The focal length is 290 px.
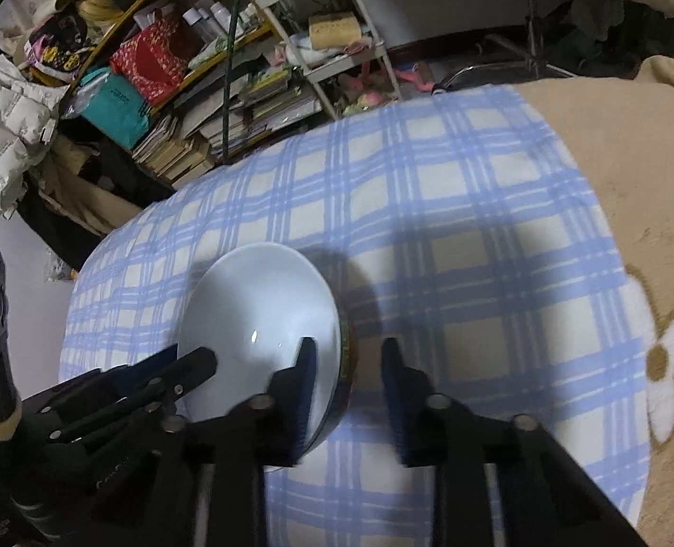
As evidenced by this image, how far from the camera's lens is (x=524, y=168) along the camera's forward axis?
0.15 metres

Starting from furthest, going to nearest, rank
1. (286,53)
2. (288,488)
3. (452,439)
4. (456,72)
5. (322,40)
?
(456,72) > (286,53) > (322,40) > (288,488) > (452,439)

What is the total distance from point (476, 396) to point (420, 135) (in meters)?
0.18

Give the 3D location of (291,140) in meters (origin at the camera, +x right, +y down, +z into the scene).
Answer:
(-0.047, -0.136, 0.277)

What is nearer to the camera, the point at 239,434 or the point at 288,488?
the point at 239,434

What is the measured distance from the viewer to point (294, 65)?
1.857 feet

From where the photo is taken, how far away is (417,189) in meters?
0.18

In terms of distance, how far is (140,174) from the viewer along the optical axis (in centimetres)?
93.3

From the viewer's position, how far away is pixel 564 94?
0.16 metres

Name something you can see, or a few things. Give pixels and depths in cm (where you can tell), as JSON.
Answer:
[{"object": "tan blanket", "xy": [673, 250]}, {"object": "white padded jacket", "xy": [2, 136]}, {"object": "blue-and-cream checked cloth", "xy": [445, 250], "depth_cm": 15.2}, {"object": "small white trolley", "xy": [321, 46], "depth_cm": 50.6}]

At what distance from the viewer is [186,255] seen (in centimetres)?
26.6

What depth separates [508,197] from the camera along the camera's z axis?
0.487 ft

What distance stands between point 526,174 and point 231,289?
0.19 m

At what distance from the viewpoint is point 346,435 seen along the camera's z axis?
141 mm

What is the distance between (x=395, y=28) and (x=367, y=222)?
42.05 inches

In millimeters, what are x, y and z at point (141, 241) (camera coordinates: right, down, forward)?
(-257, -41, 321)

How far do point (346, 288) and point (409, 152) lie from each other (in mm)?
108

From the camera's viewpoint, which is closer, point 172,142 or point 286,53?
point 286,53
